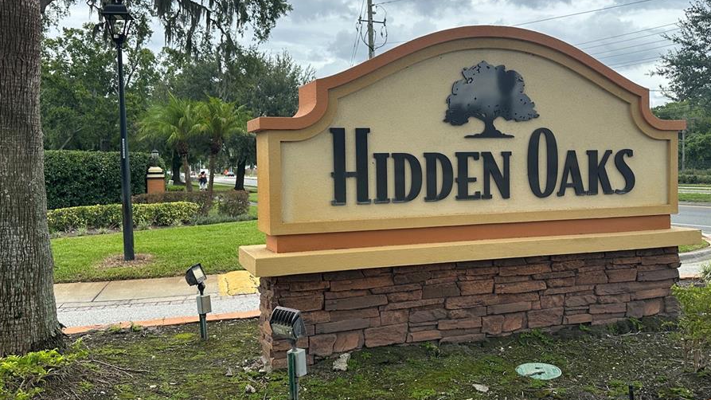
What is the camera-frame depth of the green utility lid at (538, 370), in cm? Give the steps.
Edges: (515, 369), (562, 373)
Physical span across the line of sight ≈ 33.0 cm
Span in pixels = √((562 − 515)² + (373 − 369)²) = 47 px
Focal length ≈ 590 px
Depth = focal length × physical span / span in pixels = 590 × 33.0 / 47 = 414.3 cm
